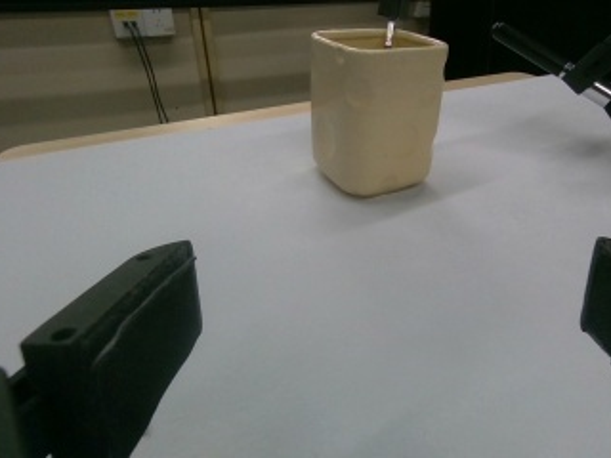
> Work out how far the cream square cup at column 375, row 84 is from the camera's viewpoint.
10.5 in
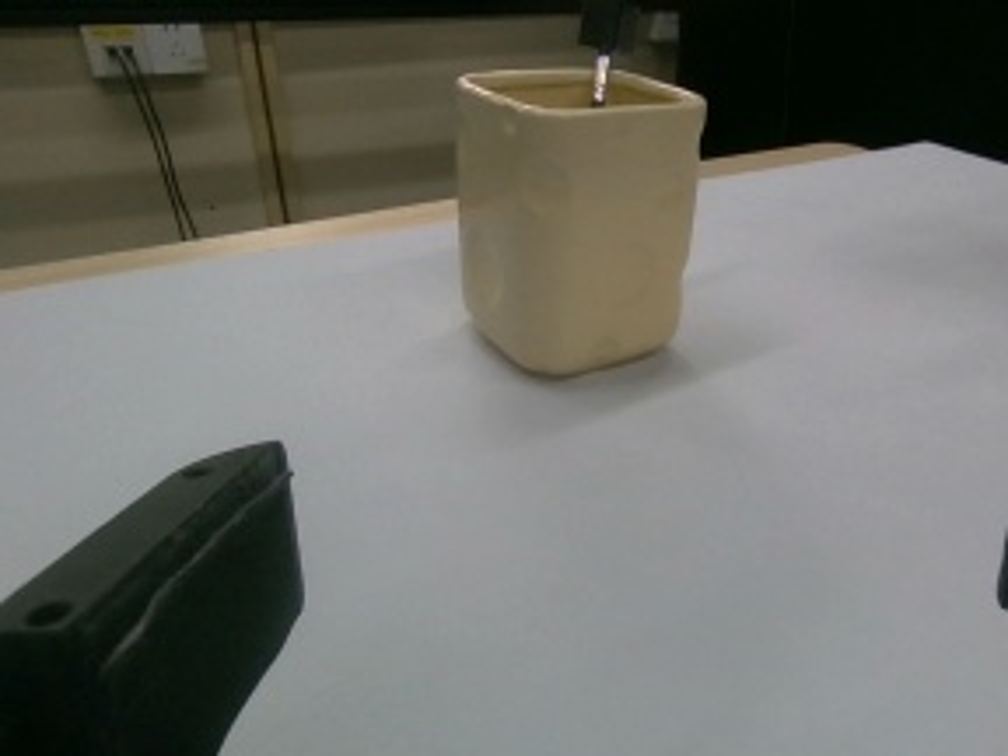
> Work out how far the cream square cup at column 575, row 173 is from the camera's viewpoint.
10.6 in
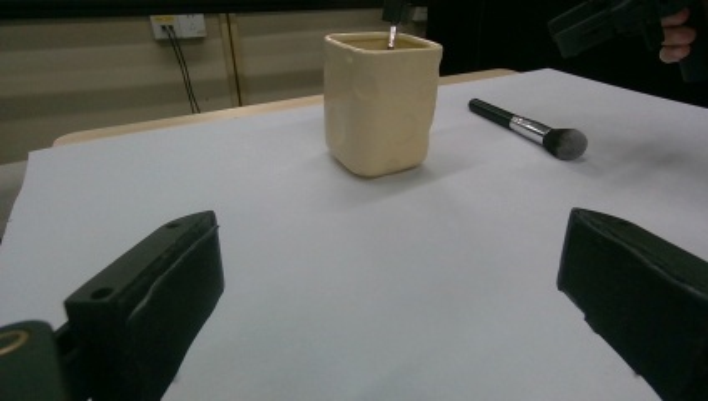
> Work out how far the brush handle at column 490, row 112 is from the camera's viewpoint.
17.7 in
